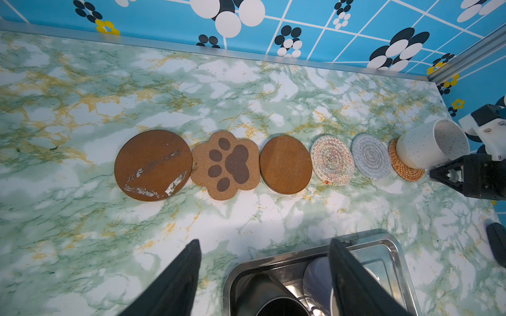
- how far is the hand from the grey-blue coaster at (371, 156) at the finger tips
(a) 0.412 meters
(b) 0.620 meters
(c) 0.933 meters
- (a)
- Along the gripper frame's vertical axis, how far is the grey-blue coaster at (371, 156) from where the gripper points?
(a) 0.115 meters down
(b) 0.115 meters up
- (a)
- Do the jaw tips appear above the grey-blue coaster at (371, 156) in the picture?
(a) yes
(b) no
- (b)
